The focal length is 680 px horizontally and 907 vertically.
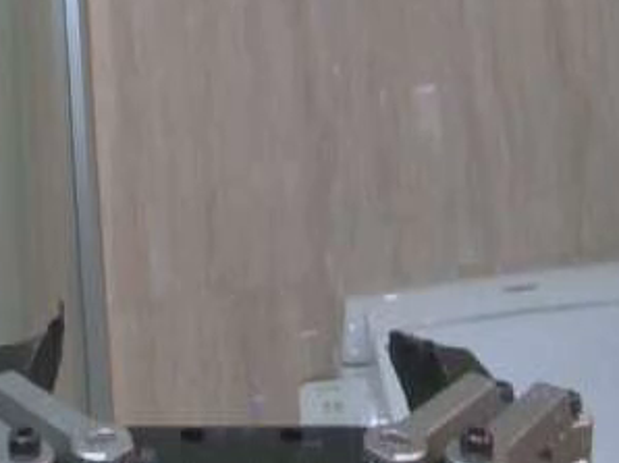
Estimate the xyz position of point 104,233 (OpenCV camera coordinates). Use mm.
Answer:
(-316, 5, 1011)

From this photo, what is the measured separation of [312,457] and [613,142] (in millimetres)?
1031

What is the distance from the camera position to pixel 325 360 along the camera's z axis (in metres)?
1.015

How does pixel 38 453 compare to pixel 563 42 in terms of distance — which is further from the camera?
pixel 563 42

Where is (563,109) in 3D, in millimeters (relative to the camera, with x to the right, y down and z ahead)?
(371, -138, 1059)

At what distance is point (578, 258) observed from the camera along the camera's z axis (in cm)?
104.7

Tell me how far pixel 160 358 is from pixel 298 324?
20.8 centimetres

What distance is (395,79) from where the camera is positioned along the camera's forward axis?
1.054 meters

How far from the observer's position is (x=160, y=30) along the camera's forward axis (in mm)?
1032

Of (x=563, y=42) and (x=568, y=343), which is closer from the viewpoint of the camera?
(x=568, y=343)

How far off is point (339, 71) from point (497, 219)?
0.282 metres

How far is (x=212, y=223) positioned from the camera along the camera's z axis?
3.354ft

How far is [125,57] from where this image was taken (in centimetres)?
102.6

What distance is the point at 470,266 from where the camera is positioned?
1035 millimetres

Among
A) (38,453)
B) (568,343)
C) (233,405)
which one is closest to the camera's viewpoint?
(38,453)

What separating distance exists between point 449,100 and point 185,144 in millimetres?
404

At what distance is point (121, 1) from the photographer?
40.52 inches

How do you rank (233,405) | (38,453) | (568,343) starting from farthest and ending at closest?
(233,405)
(568,343)
(38,453)

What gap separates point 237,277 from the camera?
1.019 metres

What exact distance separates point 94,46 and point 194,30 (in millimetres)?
161

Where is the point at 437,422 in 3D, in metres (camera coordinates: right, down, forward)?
(0.025, 0.028, 0.144)

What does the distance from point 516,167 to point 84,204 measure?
2.120 feet
